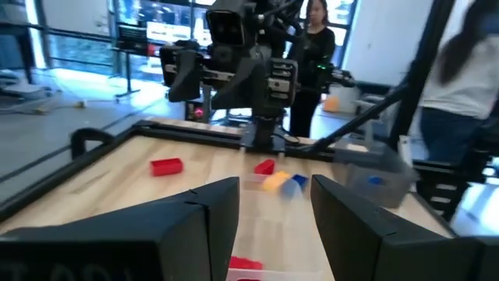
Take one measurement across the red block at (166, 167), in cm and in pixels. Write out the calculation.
Real size ≈ 6.5 cm
Edge pixels: (151, 169), (182, 165)
Size in the image = sqrt((182 - 151)^2 + (169 - 165)^2) = 31 px
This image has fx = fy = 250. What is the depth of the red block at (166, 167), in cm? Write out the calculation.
Distance = focal length * real size / size in the image = 250 * 6.5 / 31 = 52.4 cm
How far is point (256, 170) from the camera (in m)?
0.576
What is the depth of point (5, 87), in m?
3.275
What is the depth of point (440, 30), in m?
0.587
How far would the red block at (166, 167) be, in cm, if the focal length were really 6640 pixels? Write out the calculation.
Distance = focal length * real size / size in the image = 6640 * 6.5 / 31 = 1392.3 cm
